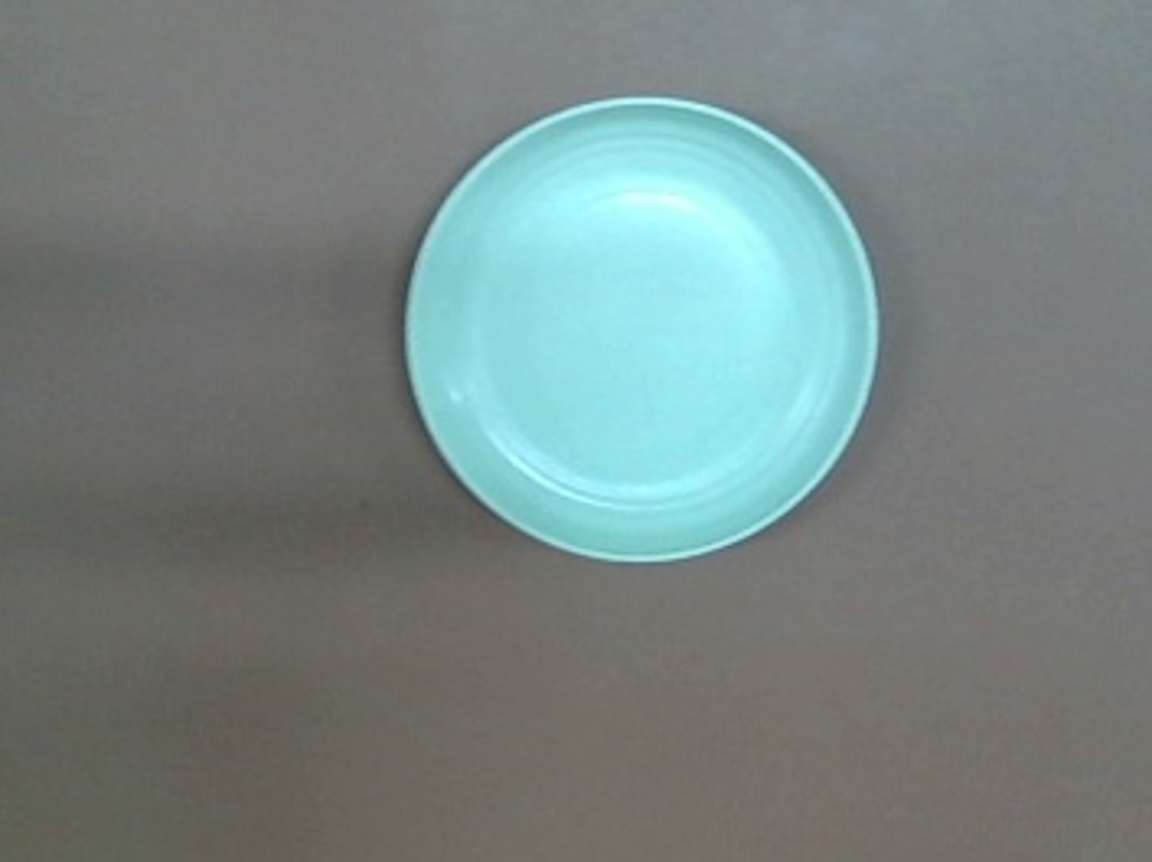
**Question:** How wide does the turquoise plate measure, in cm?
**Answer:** 19.7 cm

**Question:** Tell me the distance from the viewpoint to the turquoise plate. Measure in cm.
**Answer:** 53.5 cm

